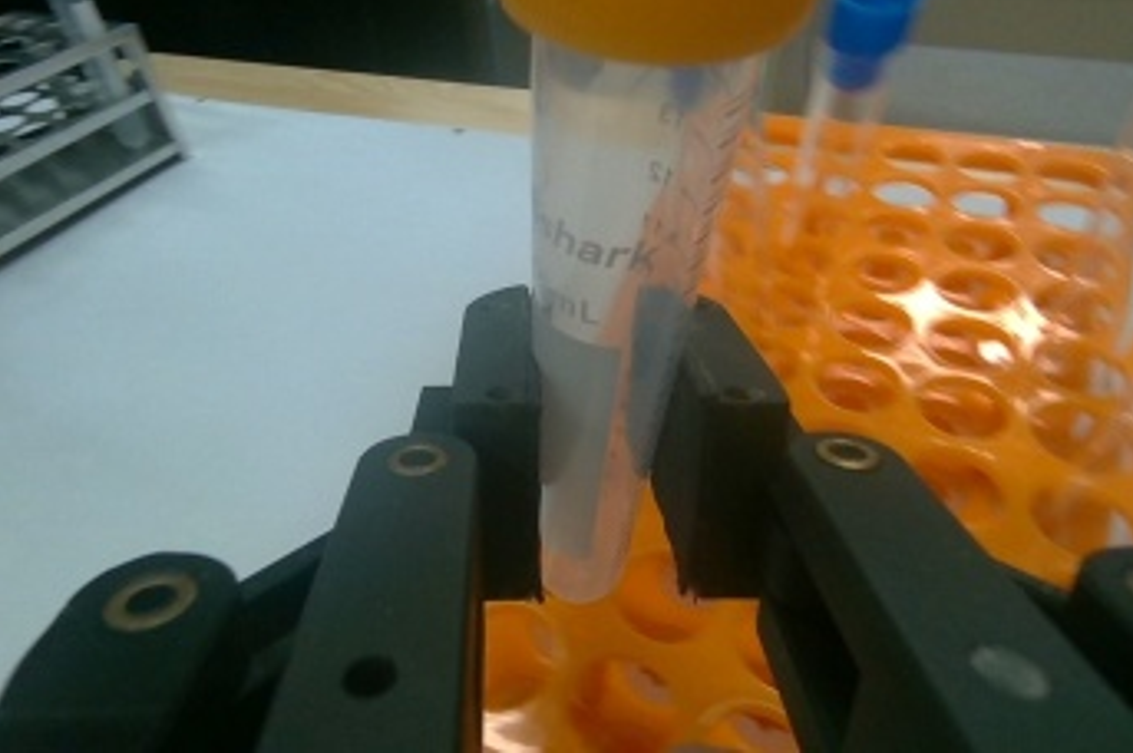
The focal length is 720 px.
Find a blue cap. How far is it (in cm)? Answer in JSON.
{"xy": [850, 31], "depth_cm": 13.8}
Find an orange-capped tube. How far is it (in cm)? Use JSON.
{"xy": [632, 11], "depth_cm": 4.8}
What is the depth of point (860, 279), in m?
0.198
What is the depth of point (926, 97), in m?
1.535
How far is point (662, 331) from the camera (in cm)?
7.3
